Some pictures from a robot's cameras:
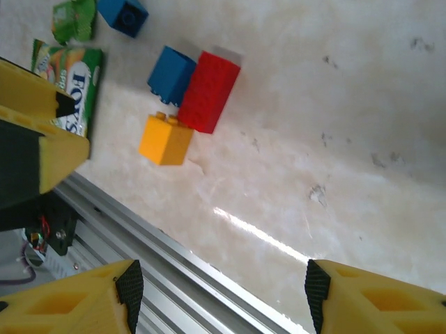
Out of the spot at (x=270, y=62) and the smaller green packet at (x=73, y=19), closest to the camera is the spot at (x=270, y=62).
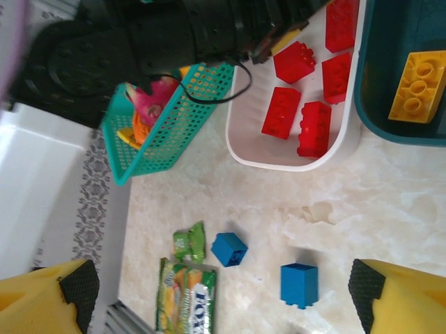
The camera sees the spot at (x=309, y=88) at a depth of 35.4 cm.
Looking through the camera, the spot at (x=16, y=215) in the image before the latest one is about 38.2 cm away.
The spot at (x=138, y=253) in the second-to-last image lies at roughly 31.4 cm from the camera.
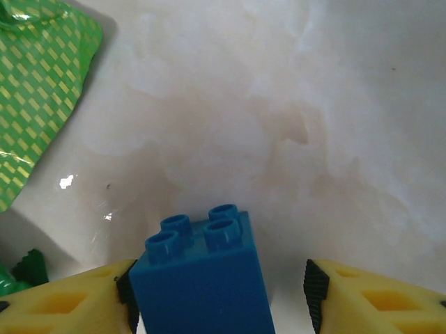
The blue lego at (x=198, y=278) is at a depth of 6.6 cm.
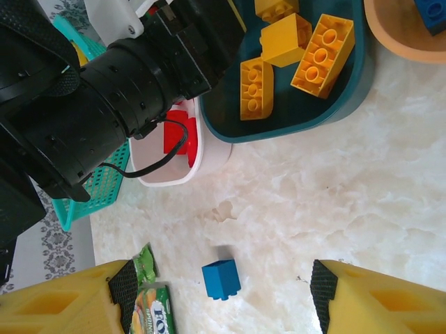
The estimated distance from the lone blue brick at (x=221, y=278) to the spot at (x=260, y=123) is 19.2 cm.
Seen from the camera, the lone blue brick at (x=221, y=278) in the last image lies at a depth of 33.6 cm.
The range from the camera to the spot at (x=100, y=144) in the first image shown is 34.2 cm.
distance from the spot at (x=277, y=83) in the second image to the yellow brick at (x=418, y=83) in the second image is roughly 18.3 cm
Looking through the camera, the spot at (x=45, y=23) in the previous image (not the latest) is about 8.3 cm away.
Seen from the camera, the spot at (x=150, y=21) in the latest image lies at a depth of 18.0 cm.
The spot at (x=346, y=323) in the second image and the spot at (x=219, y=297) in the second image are 19.9 cm apart.
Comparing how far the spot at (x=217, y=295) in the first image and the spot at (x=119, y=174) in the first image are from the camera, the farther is the spot at (x=119, y=174) in the first image.
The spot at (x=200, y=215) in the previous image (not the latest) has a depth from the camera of 9.6 cm.
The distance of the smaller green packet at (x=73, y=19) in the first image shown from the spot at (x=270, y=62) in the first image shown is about 27.9 cm.
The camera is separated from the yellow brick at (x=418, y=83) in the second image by 24.8 cm.
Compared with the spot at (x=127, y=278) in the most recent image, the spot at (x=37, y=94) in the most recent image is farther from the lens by 5.5 cm.
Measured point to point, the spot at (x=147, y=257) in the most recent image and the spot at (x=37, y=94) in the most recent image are 41.9 cm apart.
